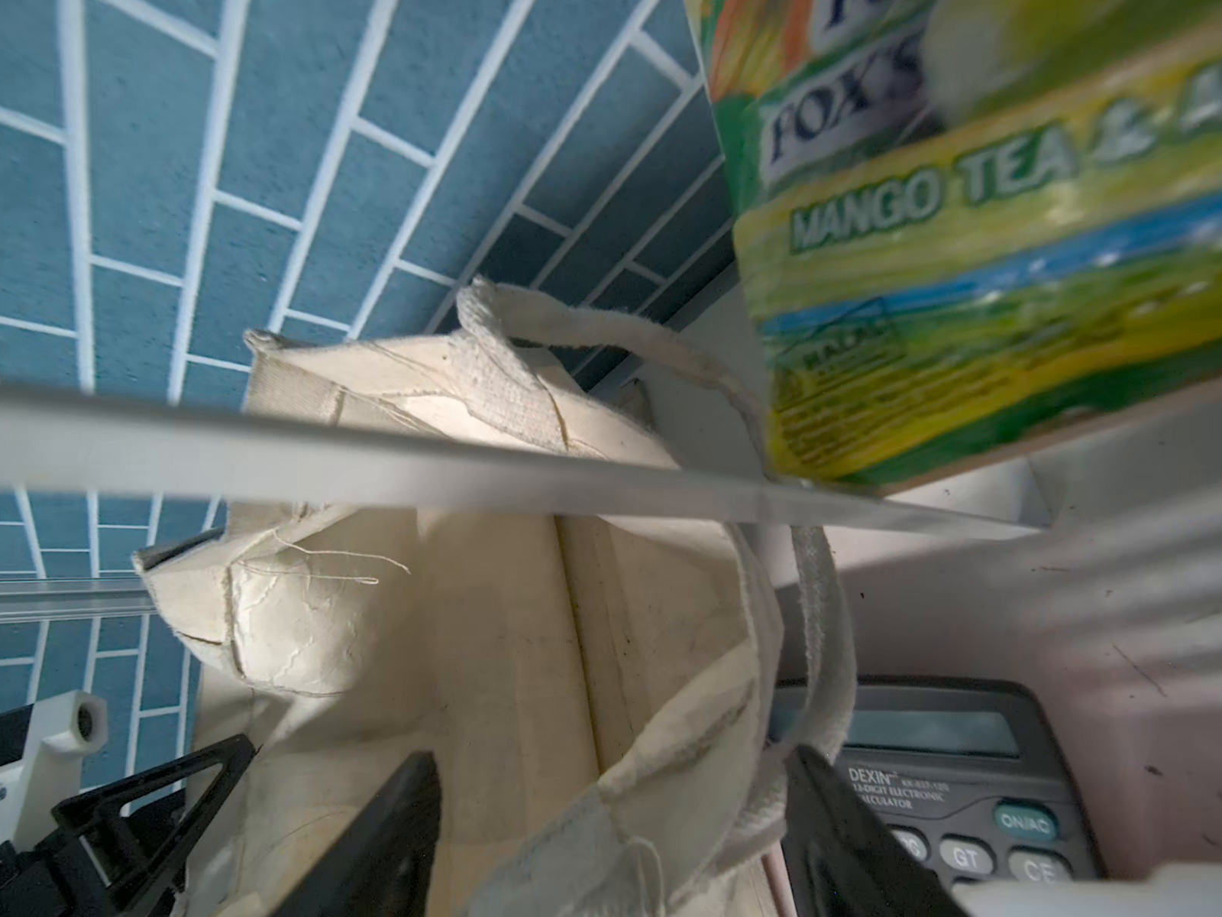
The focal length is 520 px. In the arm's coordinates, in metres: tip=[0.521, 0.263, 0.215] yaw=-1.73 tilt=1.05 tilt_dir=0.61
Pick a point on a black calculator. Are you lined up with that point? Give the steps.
Black calculator: pixel (949, 759)
Going straight down, the gripper lands at: (914, 682)
Error right in the picture ≈ 0.003 m
Error up in the picture ≈ -0.027 m
Picture right, in the arm's axes = (cos(yaw), sin(yaw)) = (cos(-1.73), sin(-1.73)) = (-0.159, -0.987)
Picture up, in the arm's axes = (-sin(yaw), cos(yaw)) = (0.987, -0.159)
Move = error right × picture right + error up × picture up = 0.003 × (-0.159, -0.987) + (-0.027) × (0.987, -0.159) = (-0.027, 0.001) m
Target = tip + move = (0.521, 0.263) + (-0.027, 0.001) = (0.494, 0.264) m
Distance to move = √((-0.027)² + 0.001²) = 0.027 m
Lined up (within 0.02 m)? 0.027 ≥ 0.02, so no
